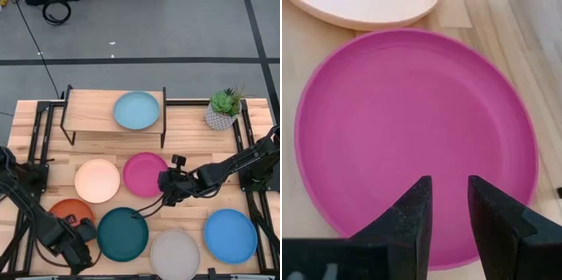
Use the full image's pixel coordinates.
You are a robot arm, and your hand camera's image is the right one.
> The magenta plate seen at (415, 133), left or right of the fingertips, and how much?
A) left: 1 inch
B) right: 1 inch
A
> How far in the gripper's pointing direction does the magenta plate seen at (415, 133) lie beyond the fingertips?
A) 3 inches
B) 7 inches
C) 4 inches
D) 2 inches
C
